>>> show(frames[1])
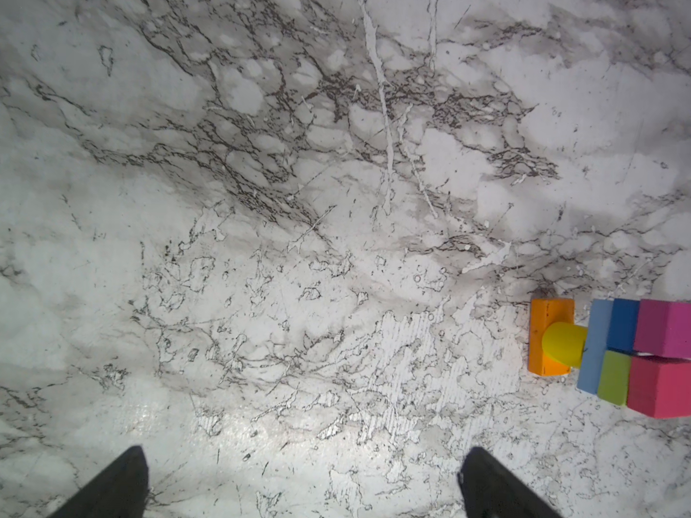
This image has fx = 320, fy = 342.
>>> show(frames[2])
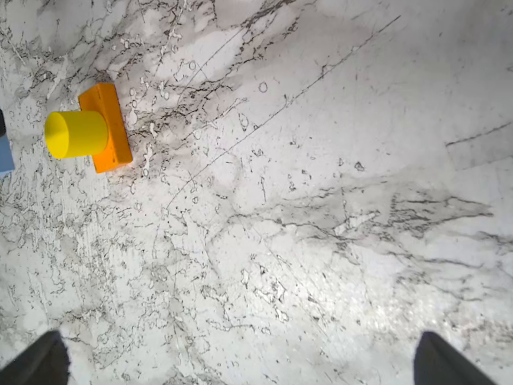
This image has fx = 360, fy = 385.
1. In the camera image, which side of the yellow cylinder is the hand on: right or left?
right
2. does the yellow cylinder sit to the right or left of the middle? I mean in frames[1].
right
